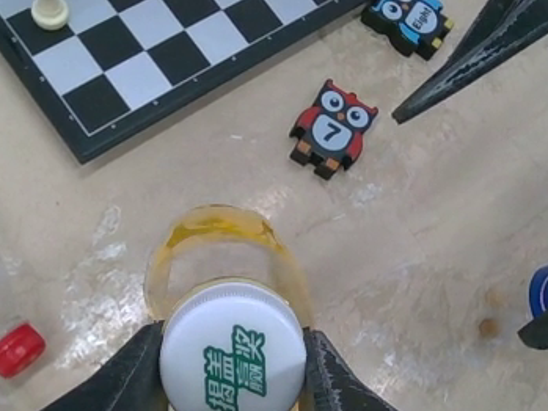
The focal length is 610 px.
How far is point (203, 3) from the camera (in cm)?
47.0
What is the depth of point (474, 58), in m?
0.186
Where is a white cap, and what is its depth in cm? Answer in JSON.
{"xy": [234, 350], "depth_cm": 12.1}
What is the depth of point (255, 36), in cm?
47.2
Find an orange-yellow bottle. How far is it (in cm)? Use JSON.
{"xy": [228, 294], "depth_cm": 12.1}
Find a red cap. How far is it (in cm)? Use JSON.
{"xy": [22, 345], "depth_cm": 35.6}
